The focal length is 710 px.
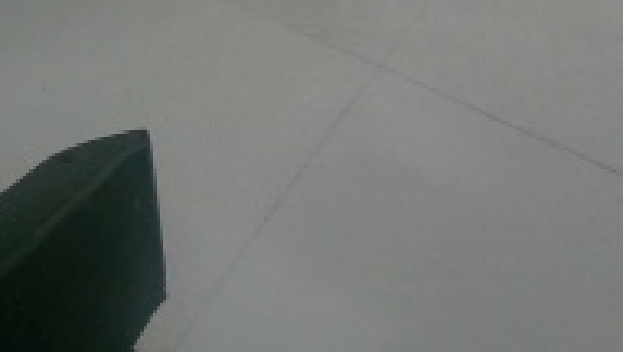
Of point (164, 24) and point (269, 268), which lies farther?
point (164, 24)

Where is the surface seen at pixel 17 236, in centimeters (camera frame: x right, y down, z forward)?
(-2.6, 0.5, 7.0)

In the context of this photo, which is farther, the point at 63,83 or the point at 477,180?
the point at 63,83

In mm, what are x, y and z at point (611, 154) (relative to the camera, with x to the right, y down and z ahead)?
(85, -6, 190)

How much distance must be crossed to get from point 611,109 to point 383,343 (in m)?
0.093

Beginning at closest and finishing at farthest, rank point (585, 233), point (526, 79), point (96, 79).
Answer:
point (585, 233), point (526, 79), point (96, 79)

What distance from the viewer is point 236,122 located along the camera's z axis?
0.777 ft

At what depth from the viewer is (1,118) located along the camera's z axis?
0.885ft

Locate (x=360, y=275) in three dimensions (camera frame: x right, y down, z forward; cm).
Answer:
(1.4, 2.7, 20.0)

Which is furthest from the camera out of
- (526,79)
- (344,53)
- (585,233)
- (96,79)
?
(96,79)

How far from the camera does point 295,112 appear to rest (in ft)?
0.758

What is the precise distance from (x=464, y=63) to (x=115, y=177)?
0.158 m

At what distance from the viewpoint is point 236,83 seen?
0.801ft

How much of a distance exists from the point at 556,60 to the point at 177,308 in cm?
13.4

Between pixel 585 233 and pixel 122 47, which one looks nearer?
pixel 585 233

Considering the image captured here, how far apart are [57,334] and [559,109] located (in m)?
0.165

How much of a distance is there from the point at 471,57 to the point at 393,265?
72mm

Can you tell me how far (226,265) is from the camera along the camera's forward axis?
0.705ft

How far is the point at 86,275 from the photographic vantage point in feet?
0.251

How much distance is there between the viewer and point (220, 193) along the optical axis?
22.6 cm

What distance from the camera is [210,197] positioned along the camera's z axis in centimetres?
22.7

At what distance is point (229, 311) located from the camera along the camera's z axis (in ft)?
0.683

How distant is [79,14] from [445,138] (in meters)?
0.156
